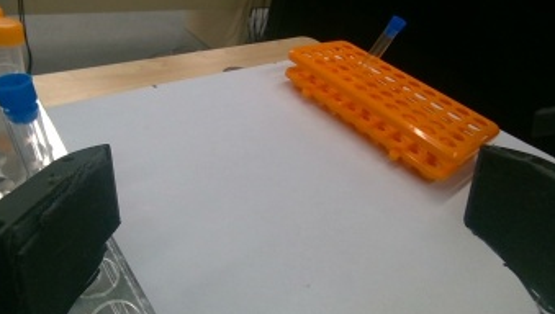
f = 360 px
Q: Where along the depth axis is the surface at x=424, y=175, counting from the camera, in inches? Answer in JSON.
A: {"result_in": 15.2}
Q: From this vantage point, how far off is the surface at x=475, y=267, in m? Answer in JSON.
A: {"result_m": 0.310}
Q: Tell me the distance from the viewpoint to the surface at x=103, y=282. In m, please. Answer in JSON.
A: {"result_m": 0.147}
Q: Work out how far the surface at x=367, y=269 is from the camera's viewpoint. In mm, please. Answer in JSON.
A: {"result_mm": 280}
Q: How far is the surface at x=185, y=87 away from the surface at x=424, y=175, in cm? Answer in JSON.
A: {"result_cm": 28.7}
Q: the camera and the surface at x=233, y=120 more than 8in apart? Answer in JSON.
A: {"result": true}
